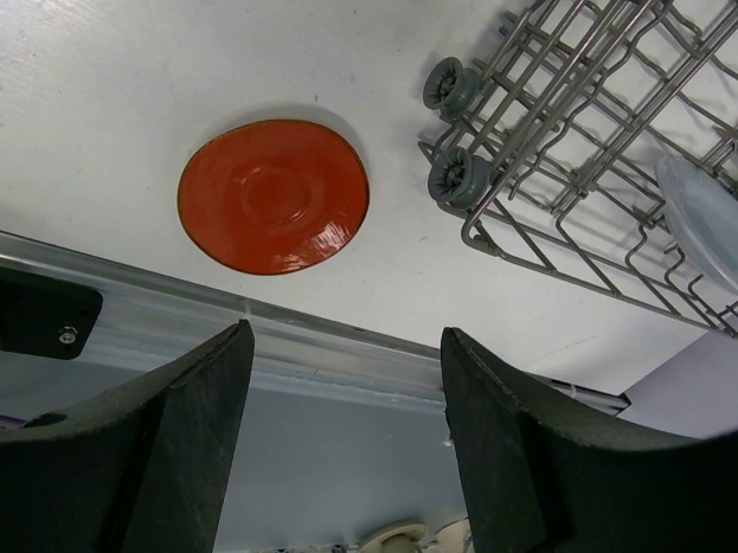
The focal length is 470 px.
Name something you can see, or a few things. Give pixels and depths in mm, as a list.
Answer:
- red-orange plate [274,195]: 302 mm
- metal rail [342,335]: 436 mm

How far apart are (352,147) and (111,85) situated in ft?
0.44

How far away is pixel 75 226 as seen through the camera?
288 millimetres

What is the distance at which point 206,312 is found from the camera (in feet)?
1.20

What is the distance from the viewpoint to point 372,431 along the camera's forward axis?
0.58 m

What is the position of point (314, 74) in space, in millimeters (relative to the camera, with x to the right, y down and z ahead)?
(-31, -117, 267)

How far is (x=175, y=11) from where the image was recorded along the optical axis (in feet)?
0.74

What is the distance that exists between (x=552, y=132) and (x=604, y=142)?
5.4 centimetres

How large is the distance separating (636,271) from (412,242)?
0.28 m

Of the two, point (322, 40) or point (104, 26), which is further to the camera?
point (322, 40)

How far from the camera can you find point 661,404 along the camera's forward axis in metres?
0.74

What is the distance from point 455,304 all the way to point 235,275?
21.5cm

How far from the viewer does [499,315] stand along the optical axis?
19.25 inches

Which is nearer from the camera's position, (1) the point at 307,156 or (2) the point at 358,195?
(1) the point at 307,156

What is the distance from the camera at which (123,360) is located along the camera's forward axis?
373mm

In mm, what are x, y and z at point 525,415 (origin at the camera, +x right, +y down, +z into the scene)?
(27, 24, 79)

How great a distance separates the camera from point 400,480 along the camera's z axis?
2.339 ft

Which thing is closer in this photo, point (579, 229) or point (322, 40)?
point (322, 40)
